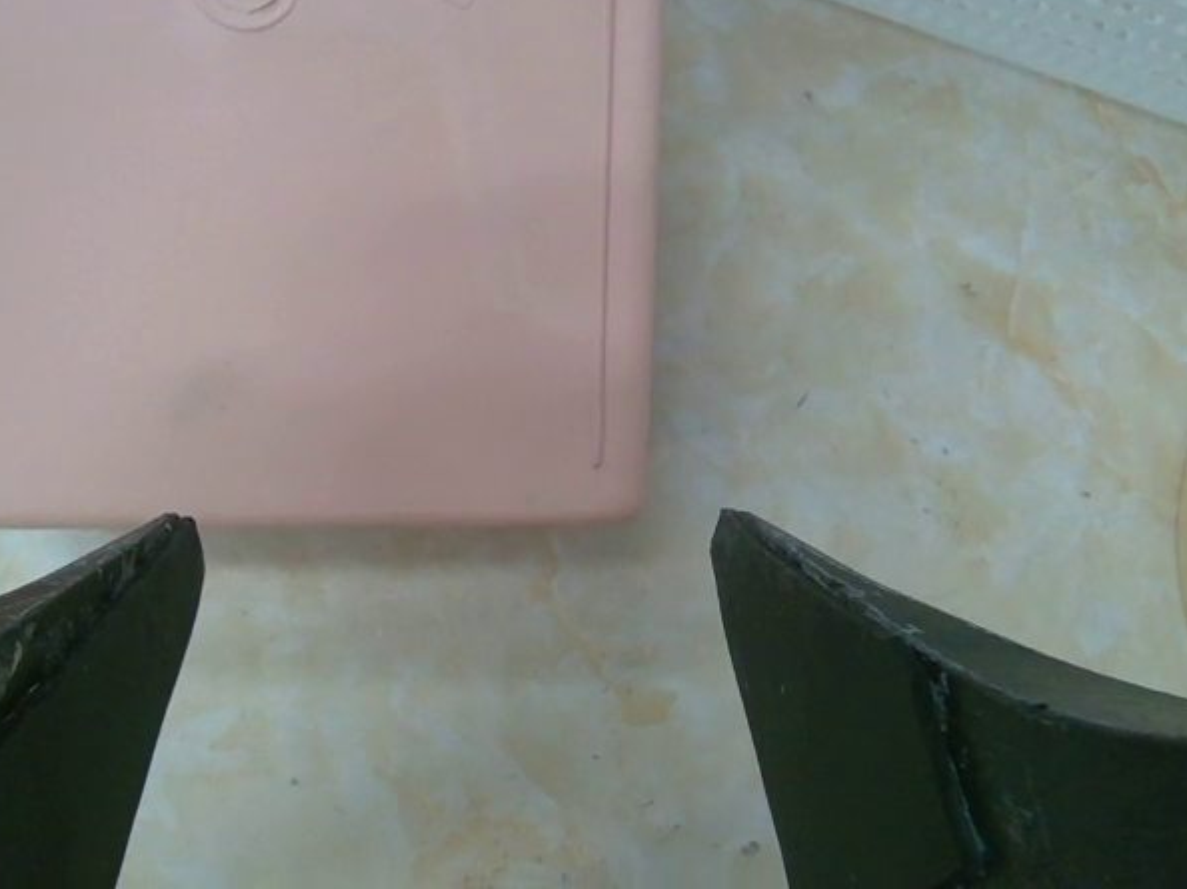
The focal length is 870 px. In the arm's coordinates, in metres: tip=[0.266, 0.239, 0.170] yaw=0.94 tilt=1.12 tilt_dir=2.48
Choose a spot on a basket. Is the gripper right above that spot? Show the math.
Basket: at (1168, 18)
Going straight down, the gripper lands at: (428, 587)
Offset right in the picture: about 0.237 m
Offset up in the picture: about 0.181 m
Picture right, in the arm's axes = (cos(yaw), sin(yaw)) = (cos(0.94), sin(0.94)) = (0.590, 0.808)
Picture up, in the arm's axes = (-sin(yaw), cos(yaw)) = (-0.808, 0.590)
Move = offset right * picture right + offset up * picture up = 0.237 * (0.590, 0.808) + 0.181 * (-0.808, 0.590) = (-0.006, 0.298) m
New position = tip + move = (0.266, 0.239) + (-0.006, 0.298) = (0.260, 0.537) m
Distance to move = sqrt((-0.006)^2 + 0.298^2) = 0.298 m
Lined up (within 0.02 m)? 0.298 >= 0.02, so no
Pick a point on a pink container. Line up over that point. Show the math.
Pink container: at (262, 150)
Going straight down, the gripper lands at: (428, 587)
Offset right in the picture: about -0.047 m
Offset up in the picture: about 0.096 m
Picture right, in the arm's axes = (cos(yaw), sin(yaw)) = (cos(0.94), sin(0.94)) = (0.590, 0.808)
Picture up, in the arm's axes = (-sin(yaw), cos(yaw)) = (-0.808, 0.590)
Move = offset right * picture right + offset up * picture up = -0.047 * (0.590, 0.808) + 0.096 * (-0.808, 0.590) = (-0.105, 0.019) m
New position = tip + move = (0.266, 0.239) + (-0.105, 0.019) = (0.161, 0.258) m
Distance to move = sqrt((-0.105)^2 + 0.019^2) = 0.107 m
Lined up before moving (within 0.02 m)? 0.107 >= 0.02, so no
